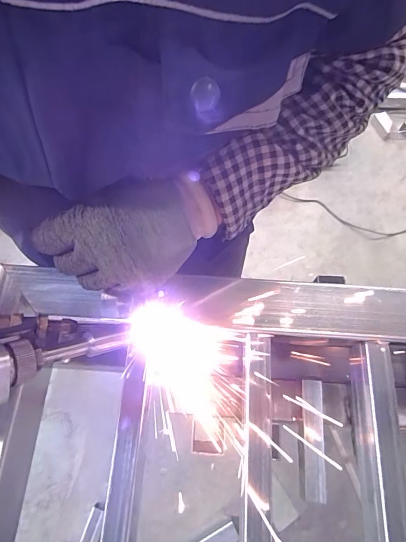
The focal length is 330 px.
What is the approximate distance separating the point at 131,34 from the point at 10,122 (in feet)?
0.265

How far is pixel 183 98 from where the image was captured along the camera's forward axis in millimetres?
157

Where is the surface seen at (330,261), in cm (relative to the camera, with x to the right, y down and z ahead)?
(52.6, -4.0, 136.5)

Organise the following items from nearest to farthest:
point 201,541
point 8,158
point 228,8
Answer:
point 228,8, point 8,158, point 201,541

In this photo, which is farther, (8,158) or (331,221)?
(331,221)

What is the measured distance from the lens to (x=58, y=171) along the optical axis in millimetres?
206

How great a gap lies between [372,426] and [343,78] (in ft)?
0.931

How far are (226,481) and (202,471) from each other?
0.288 feet

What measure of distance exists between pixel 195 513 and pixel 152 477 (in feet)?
0.584

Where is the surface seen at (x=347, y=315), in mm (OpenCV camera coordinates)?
(126, 38, 287)

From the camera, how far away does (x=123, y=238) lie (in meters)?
0.241

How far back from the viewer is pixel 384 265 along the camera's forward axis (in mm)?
1385

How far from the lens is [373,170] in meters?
1.521

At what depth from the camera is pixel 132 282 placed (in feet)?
0.850

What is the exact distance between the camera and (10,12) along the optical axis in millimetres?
132

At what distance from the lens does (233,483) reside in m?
1.052

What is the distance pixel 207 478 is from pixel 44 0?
117.7 cm

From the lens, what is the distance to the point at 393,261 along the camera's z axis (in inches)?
54.44

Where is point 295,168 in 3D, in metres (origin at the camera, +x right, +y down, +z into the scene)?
(0.078, -0.086, 0.279)

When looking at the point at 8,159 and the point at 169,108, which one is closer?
the point at 169,108

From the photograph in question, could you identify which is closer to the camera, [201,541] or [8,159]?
[8,159]

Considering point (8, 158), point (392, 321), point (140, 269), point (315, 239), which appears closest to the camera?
point (8, 158)

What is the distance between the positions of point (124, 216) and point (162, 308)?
101mm
